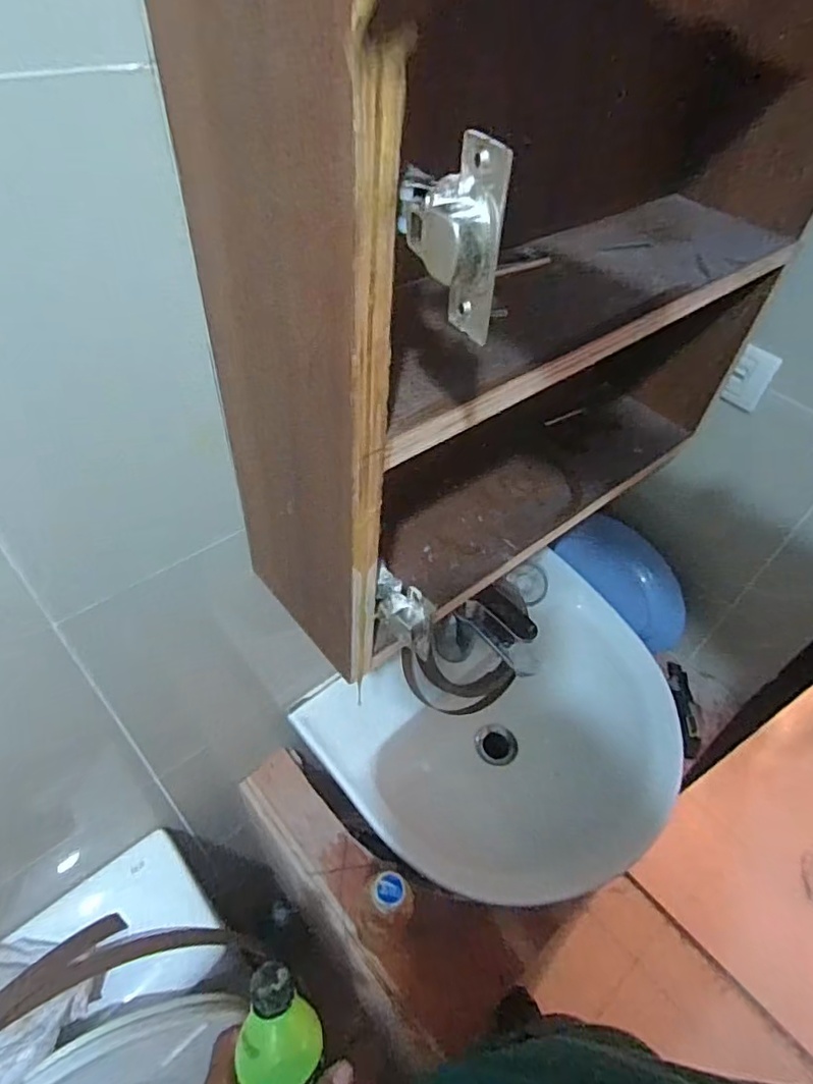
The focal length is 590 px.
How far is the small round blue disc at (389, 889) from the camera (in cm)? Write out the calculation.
Opposite edges: (388, 870), (388, 913)
True size ≈ 4.0 cm
Size in pixels = 913 − 870 = 43 px
Distance from the camera = focal length × true size ÷ size in pixels = 590 × 4.0 ÷ 43 = 54.9 cm
